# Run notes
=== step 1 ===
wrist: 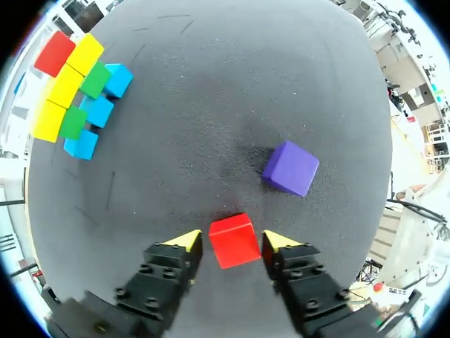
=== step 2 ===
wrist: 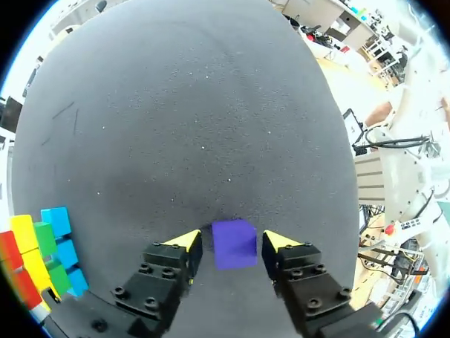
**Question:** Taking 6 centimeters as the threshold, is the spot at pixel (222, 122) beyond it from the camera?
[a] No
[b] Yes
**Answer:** b

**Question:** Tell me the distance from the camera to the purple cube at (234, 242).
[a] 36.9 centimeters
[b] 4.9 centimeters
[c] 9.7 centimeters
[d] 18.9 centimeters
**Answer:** c

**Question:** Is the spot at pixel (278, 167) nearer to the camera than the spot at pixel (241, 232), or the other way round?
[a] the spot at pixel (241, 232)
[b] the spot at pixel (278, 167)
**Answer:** a

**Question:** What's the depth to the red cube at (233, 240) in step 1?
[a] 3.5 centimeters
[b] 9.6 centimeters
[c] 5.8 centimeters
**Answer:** b

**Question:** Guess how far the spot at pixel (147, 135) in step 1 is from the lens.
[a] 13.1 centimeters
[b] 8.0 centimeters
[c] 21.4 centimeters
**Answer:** a

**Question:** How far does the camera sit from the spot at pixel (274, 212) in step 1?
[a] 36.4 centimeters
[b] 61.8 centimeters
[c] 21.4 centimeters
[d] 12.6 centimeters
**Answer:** d

